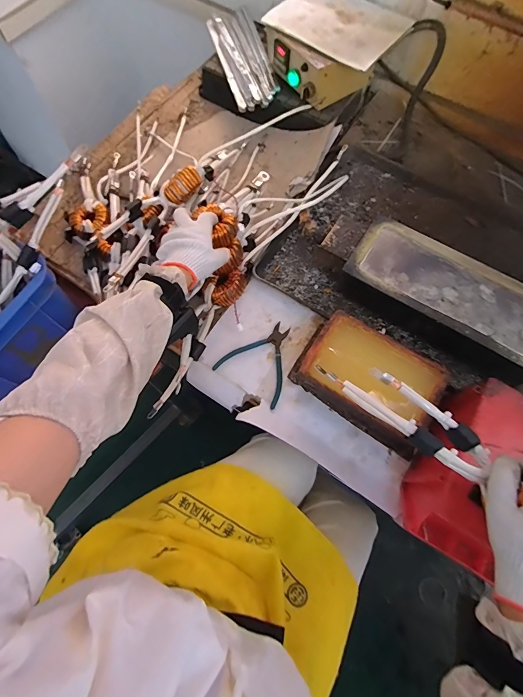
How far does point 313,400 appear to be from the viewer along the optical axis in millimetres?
580

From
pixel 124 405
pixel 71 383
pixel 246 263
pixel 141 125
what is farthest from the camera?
pixel 141 125

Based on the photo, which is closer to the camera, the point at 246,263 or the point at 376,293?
the point at 376,293

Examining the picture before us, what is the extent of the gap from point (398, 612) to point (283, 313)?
4.053ft

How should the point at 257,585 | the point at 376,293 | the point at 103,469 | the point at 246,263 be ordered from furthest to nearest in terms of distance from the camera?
the point at 103,469
the point at 246,263
the point at 376,293
the point at 257,585

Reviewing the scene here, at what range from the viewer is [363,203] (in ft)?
2.407

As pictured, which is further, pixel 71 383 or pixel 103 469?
pixel 103 469

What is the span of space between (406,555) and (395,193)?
1.312 m

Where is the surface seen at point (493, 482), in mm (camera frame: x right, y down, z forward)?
(241, 140, 365)

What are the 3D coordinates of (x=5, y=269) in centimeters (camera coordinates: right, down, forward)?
(-38.9, -12.0, 53.2)

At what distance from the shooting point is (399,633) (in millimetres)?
1171

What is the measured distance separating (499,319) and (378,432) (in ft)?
0.860

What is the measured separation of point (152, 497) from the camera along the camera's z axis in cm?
57.3

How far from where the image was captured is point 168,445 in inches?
50.62

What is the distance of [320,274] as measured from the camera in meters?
0.667

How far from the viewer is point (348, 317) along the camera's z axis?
22.43 inches

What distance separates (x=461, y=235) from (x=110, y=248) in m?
0.688

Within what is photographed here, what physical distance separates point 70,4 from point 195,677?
4.979 ft

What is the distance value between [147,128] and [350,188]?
0.500 m

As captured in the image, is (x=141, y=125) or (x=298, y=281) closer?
(x=298, y=281)

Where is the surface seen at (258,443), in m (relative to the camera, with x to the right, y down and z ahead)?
(-0.005, 0.167, 0.615)

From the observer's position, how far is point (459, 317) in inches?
21.81

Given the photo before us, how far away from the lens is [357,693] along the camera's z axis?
1.171m
